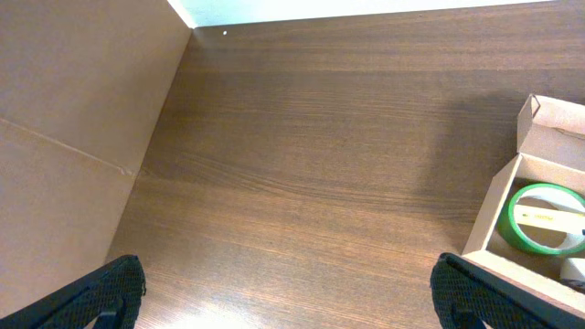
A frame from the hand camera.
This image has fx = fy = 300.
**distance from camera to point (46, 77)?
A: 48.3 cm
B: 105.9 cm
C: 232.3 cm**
A

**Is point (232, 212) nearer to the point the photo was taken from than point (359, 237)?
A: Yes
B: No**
B

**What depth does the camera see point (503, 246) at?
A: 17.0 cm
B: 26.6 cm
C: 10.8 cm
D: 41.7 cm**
D

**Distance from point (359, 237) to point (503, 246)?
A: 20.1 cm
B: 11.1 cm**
A

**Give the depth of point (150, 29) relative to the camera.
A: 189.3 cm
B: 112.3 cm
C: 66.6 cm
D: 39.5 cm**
C

